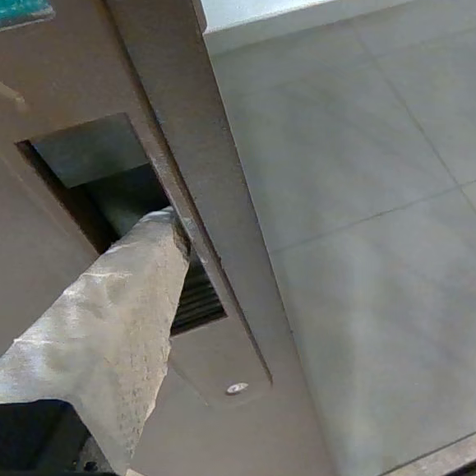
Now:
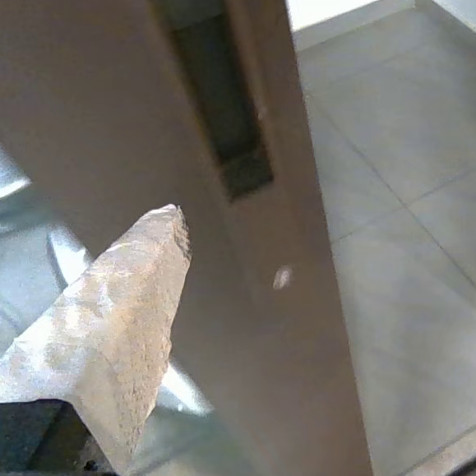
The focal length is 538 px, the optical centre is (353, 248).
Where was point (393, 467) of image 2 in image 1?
[418, 445]
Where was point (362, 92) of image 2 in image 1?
[430, 64]
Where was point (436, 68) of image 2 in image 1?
out of view
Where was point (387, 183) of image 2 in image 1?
[444, 162]
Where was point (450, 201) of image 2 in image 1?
out of view
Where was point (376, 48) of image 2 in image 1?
[449, 19]
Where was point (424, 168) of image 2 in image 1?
out of view
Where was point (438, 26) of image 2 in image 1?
out of view
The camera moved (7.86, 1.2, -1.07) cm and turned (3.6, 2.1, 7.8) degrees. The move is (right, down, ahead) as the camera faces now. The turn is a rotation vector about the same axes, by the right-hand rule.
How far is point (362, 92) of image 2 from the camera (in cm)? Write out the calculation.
In image 1: (430, 64)
Lens distortion: small
Without the rotation = (430, 64) rotated by (-3.6, -2.1, -7.8) degrees = (386, 94)
Parallax in x = 386 - 362 = 24 px
Pixels from centre = 386 - 353 = 33 px
Depth = (focal length * move right - pixels from centre * move ahead) / parallax = (538 * 7.86 - 33 * (-1.07)) / 24 = (4228.68 - (-35.31)) / 24 = 4263.99 / 24 = 177.7 cm
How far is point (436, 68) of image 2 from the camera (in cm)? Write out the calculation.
In image 1: out of view, so can't triangulate
Estimated depth ~ 186.6 cm
